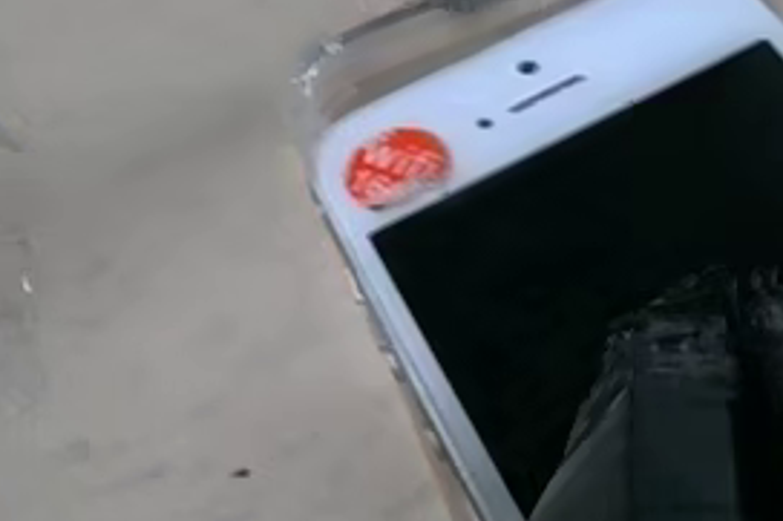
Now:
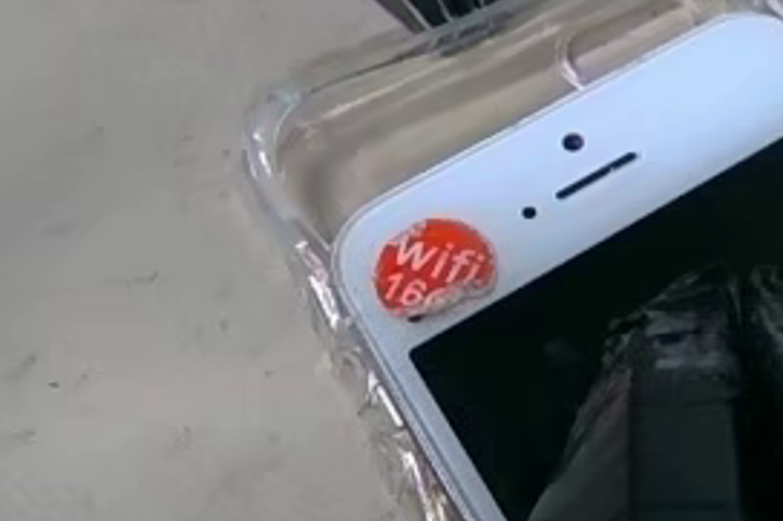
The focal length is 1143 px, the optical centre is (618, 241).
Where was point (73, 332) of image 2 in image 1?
[142, 241]
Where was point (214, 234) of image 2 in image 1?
[265, 167]
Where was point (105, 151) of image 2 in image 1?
[182, 104]
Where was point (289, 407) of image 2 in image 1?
[315, 299]
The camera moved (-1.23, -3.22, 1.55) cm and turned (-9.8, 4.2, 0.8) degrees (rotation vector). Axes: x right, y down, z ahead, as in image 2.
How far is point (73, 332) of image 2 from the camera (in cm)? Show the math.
Same point in image 1: (142, 241)
Lens distortion: small
Without the rotation = (142, 241) rotated by (9.8, -4.2, -0.8) degrees = (31, 48)
Disparity in y = 48 - 332 = -284 px
Pixels from centre = 48 - 241 = -193 px
Depth = (focal length × move down - pixels from centre × move ahead) / disparity = (1143 × (-3.22) - (-193) × 1.55) / (-284) = (-3680.46 - (-299.15)) / (-284) = -3381.31 / (-284) = 11.9 cm
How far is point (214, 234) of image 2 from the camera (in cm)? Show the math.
Same point in image 1: (265, 167)
Lens distortion: small
Without the rotation = (265, 167) rotated by (9.8, -4.2, -0.8) degrees = (158, -32)
Disparity in y = -32 - 234 = -266 px
Pixels from centre = -32 - 241 = -273 px
Depth = (focal length × move down - pixels from centre × move ahead) / disparity = (1143 × (-3.22) - (-273) × 1.55) / (-266) = (-3680.46 - (-423.15)) / (-266) = -3257.31 / (-266) = 12.2 cm
